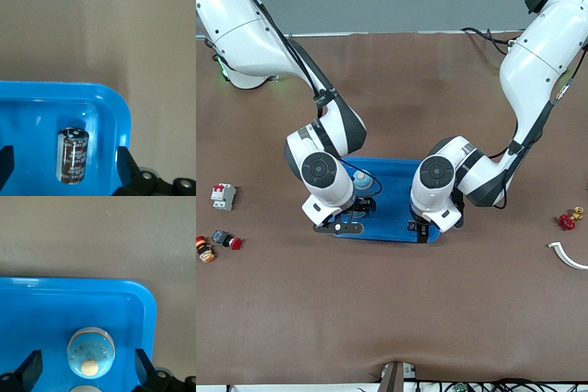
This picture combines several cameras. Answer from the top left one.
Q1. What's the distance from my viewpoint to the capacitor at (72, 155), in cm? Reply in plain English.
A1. The capacitor at (72, 155) sits 15.7 cm from the camera.

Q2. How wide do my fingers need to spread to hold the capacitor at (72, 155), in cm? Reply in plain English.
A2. Edge to edge, the capacitor at (72, 155) spans 2.7 cm.

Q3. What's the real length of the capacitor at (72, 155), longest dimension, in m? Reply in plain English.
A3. Measured along its longest side, the capacitor at (72, 155) is about 0.052 m.

